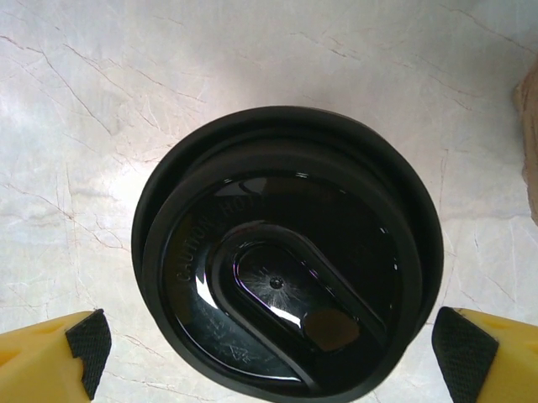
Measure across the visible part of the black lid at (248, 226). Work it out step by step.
Actual span ≈ 8.0 cm
Edge pixels: (157, 167), (413, 335)
Span in the image = √((413 - 157)² + (335 - 167)²) = 306 px
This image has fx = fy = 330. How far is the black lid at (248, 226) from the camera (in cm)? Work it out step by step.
Distance from the camera = focal length · actual span / span in the image = 330 · 8.0 / 306 = 8.6 cm
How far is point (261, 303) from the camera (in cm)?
8.8
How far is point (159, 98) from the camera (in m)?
0.194
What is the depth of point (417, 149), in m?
0.185
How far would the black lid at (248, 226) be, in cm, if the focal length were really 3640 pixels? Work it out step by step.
Distance from the camera = focal length · actual span / span in the image = 3640 · 8.0 / 306 = 95.2 cm
